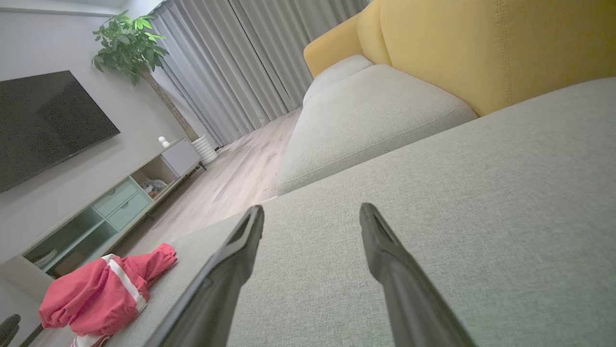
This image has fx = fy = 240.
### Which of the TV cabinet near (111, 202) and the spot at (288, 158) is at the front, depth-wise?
The spot at (288, 158).

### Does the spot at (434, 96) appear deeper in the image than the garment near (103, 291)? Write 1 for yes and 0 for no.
1

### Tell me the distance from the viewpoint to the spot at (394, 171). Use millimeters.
371 millimeters.

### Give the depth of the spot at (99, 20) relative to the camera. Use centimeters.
274.8 centimeters.

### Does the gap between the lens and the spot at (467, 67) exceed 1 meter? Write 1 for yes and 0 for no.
0

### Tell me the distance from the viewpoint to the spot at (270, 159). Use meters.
2.153 meters.

